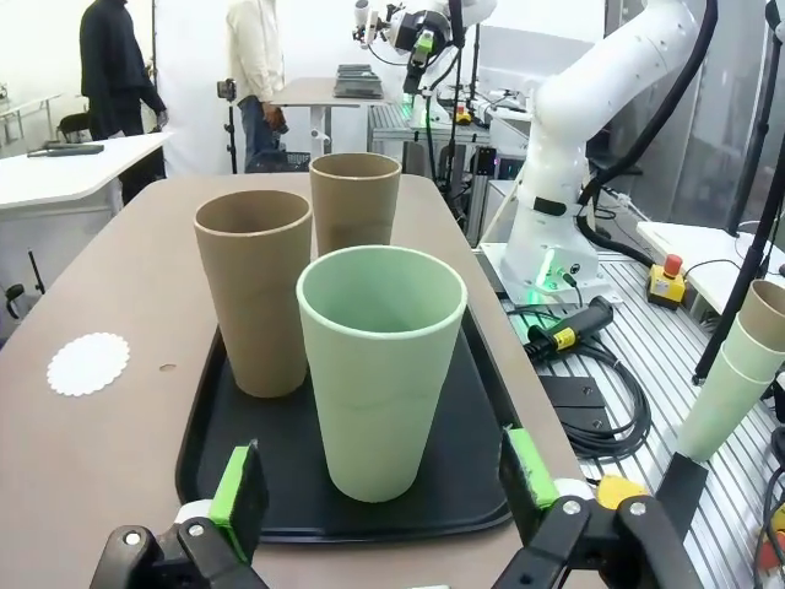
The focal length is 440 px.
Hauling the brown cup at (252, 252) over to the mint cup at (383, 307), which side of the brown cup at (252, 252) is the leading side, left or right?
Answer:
right
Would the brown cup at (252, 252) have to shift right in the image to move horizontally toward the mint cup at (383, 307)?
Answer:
yes
